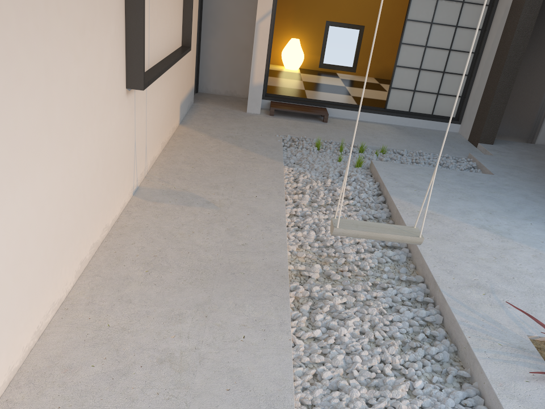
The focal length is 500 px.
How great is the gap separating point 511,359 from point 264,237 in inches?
61.2

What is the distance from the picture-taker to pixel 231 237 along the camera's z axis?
3.12 metres

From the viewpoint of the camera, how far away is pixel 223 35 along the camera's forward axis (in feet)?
21.6

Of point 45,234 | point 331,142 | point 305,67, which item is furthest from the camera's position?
point 305,67

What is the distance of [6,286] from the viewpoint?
5.68 ft

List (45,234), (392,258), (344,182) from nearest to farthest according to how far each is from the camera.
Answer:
1. (45,234)
2. (344,182)
3. (392,258)

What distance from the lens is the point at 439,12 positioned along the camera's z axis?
242 inches

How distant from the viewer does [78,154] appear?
2.35 meters

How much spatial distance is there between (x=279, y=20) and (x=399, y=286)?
6.83 m

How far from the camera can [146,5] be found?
11.0 ft

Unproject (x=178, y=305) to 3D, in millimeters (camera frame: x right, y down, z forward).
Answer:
(-457, 488, 2394)

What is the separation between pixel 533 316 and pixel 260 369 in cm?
153

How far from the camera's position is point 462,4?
611 centimetres

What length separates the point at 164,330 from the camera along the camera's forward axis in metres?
2.20

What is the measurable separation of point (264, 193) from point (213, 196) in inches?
16.0

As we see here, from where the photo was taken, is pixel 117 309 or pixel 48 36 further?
pixel 117 309

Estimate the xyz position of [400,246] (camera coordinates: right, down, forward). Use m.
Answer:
(0.87, 0.29, 3.39)

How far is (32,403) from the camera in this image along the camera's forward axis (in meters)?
1.73

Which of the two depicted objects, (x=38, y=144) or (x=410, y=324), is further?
(x=410, y=324)

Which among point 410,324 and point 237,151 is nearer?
point 410,324

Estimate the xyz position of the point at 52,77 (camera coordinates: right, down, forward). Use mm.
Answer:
(-857, -491, 1998)

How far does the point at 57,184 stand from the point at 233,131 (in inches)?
130

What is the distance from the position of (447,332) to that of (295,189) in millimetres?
1884
